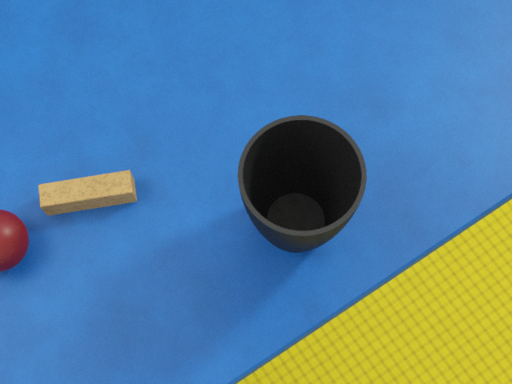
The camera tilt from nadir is 18°.
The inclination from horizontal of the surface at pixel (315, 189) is 77°.
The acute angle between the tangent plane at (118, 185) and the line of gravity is 90°.
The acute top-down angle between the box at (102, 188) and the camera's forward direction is 82°.
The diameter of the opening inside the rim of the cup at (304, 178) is 91 mm.
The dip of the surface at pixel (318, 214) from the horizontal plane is 1°.
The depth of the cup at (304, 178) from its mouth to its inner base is 128 mm.
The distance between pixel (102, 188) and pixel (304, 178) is 184 mm.
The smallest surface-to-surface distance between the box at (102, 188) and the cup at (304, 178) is 111 mm.
